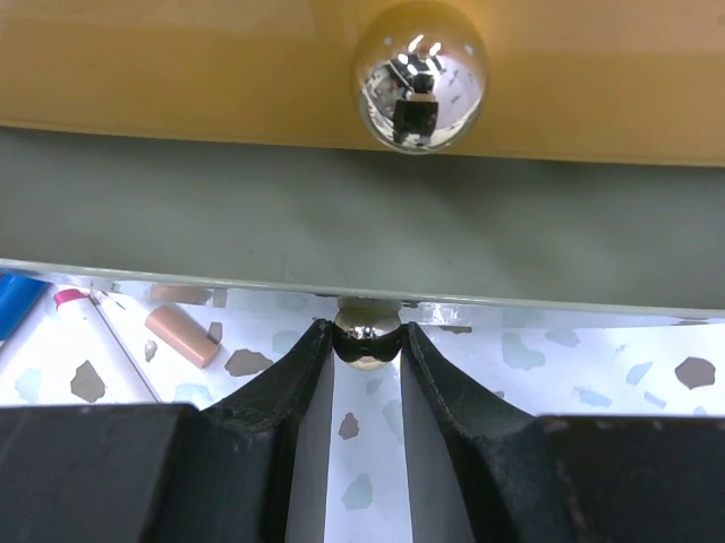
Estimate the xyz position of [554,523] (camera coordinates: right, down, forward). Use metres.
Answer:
(0.014, 0.018, 0.033)

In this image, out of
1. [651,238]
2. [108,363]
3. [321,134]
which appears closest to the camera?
[321,134]

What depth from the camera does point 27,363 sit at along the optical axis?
0.192 metres

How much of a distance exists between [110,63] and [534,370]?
189 mm

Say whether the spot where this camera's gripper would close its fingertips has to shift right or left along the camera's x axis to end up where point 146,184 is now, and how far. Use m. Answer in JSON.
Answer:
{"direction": "left", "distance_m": 0.063}

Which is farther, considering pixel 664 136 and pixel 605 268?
pixel 605 268

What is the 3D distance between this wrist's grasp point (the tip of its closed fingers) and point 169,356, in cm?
10.0

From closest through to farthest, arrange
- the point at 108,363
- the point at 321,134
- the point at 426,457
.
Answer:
the point at 426,457
the point at 321,134
the point at 108,363

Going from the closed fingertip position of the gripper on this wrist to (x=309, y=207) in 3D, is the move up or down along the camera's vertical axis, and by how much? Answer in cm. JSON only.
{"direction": "up", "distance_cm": 3.8}

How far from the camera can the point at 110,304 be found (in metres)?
0.198

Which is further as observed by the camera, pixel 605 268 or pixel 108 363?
pixel 108 363

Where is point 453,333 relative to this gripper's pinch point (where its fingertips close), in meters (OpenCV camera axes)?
(0.039, 0.007, 0.053)

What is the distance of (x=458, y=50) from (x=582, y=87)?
32 mm

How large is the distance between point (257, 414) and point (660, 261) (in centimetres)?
11.6

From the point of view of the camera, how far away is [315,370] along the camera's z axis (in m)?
0.100

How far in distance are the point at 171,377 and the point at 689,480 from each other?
19.8 centimetres

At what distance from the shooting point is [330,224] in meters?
0.128

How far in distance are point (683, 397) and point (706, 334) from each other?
0.106 ft

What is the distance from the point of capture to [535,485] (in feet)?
0.119

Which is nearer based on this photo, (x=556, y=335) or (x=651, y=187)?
(x=651, y=187)

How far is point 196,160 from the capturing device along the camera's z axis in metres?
0.129

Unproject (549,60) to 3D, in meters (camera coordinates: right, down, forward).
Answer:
(0.032, -0.039, 0.079)

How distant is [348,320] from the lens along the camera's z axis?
0.413 ft

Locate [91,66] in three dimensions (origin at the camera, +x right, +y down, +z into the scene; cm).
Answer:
(-6.0, -4.5, 9.4)

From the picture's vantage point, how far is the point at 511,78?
0.272 ft

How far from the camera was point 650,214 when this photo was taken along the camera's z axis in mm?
124
